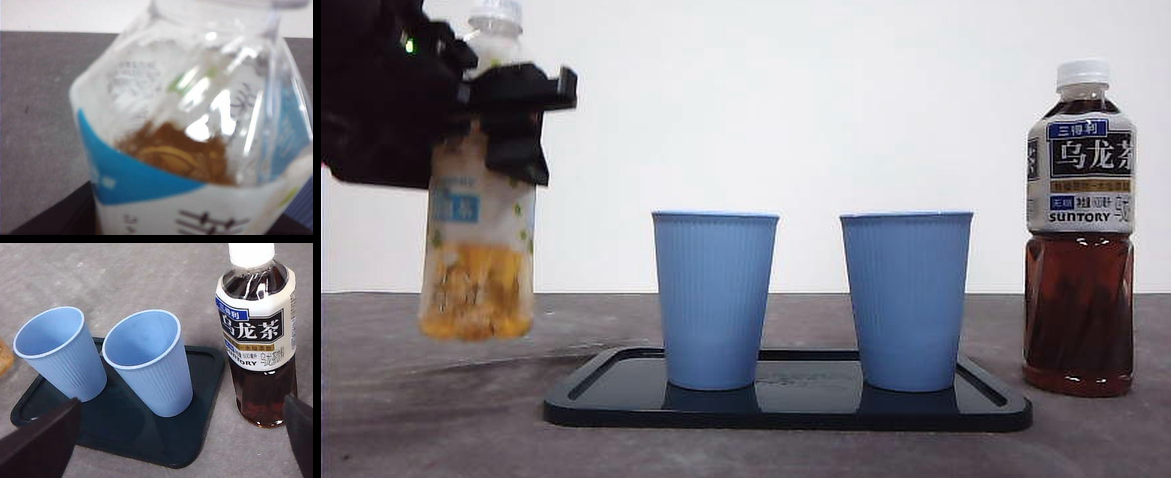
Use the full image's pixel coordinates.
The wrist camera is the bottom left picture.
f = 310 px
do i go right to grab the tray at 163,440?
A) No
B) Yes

A) No

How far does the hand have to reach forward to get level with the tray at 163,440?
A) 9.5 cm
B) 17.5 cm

B) 17.5 cm

